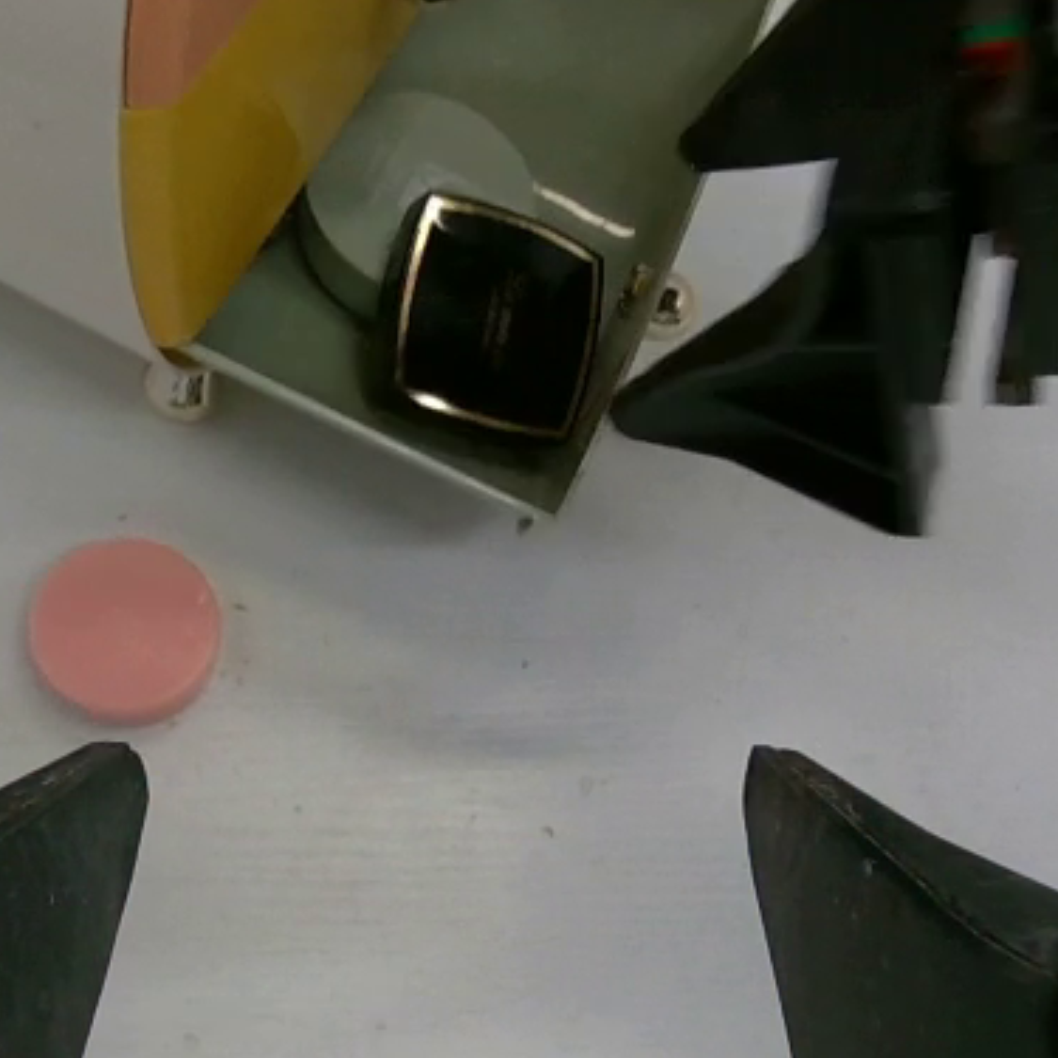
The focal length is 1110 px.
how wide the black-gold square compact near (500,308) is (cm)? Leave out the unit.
6.1
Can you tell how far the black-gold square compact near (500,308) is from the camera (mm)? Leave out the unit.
331
